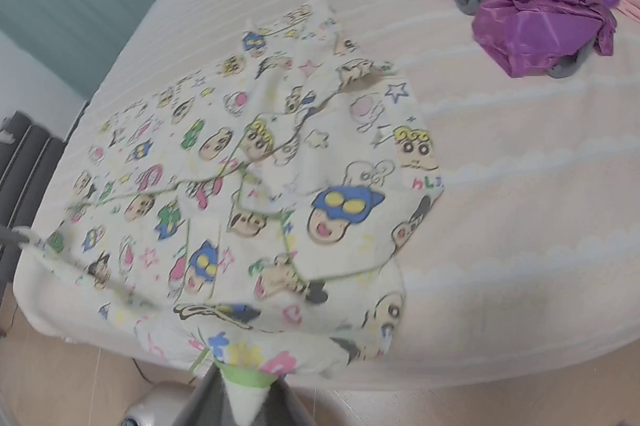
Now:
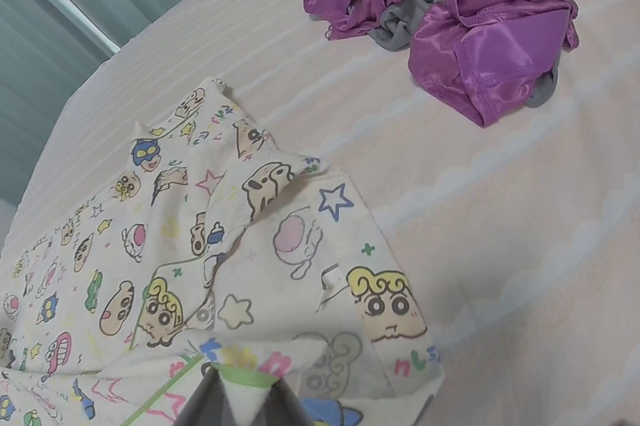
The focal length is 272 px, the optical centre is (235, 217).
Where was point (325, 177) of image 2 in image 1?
[393, 77]
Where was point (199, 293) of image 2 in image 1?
[287, 133]
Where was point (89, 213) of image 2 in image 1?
[191, 83]
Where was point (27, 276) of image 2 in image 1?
[115, 131]
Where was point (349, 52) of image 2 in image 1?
[433, 6]
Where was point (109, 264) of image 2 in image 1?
[211, 116]
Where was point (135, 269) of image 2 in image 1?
[234, 121]
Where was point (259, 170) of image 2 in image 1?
[350, 61]
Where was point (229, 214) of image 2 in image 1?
[322, 85]
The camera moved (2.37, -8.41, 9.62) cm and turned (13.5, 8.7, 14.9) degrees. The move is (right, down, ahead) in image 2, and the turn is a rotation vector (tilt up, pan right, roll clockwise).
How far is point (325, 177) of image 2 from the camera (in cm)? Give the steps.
Match in image 1: (393, 77)
Lens distortion: too large to triangulate
Estimated depth ≈ 18.6 cm
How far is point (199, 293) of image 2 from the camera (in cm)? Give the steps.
Match in image 1: (287, 133)
Lens distortion: small
With the camera's turn undone = (287, 133) rotated by (-13.5, -8.7, -14.9) degrees = (230, 195)
Parallax in y = 195 − 293 = -98 px
Pixels from centre = 195 − 217 = -22 px
Depth = (focal length × move down − pixels from centre × move ahead) ÷ parallax = (272 × (-8.41) − (-22) × 9.62) ÷ (-98) = (-2287.52 − (-211.64)) ÷ (-98) = -2075.88 ÷ (-98) = 21.2 cm
